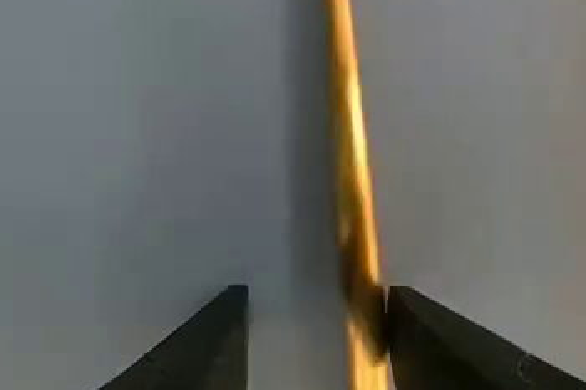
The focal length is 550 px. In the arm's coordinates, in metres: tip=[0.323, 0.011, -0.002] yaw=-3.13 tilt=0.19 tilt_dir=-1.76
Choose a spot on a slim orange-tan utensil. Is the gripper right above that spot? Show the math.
Slim orange-tan utensil: at (352, 176)
Going straight down, the gripper lands at: (327, 306)
Error right in the picture ≈ 0.003 m
Error up in the picture ≈ 0.028 m
Picture right, in the arm's axes = (cos(yaw), sin(yaw)) = (cos(-3.13), sin(-3.13)) = (-1.000, -0.012)
Picture up, in the arm's axes = (-sin(yaw), cos(yaw)) = (0.012, -1.000)
Move = error right × picture right + error up × picture up = 0.003 × (-1.000, -0.012) + 0.028 × (0.012, -1.000) = (-0.003, -0.028) m
Goal = tip + move = (0.323, 0.011) + (-0.003, -0.028) = (0.320, -0.017) m
Length of the move = √((-0.003)² + (-0.028)²) = 0.028 m
Lined up (within 0.02 m)? 0.028 ≥ 0.02, so no
